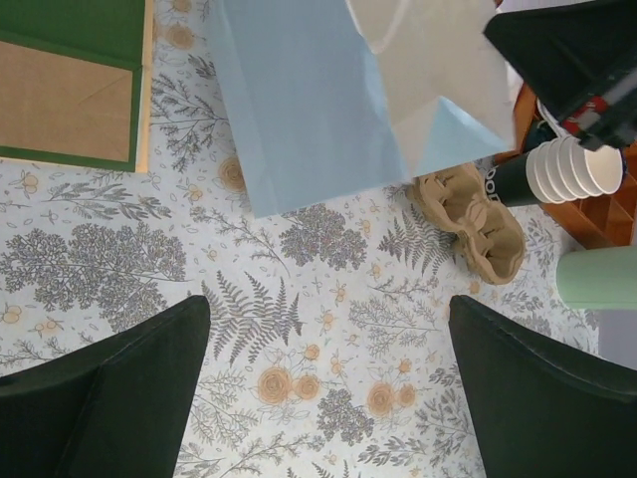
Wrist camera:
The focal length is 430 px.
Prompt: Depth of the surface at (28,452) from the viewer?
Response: 6.3 cm.

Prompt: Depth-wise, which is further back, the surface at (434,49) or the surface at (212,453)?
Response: The surface at (212,453).

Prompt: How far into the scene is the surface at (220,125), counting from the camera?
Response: 48.4 cm.

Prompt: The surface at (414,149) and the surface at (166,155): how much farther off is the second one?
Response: 20.9 cm.

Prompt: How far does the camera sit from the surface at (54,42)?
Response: 40.0 cm.

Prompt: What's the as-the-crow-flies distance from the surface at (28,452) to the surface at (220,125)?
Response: 45.4 cm.

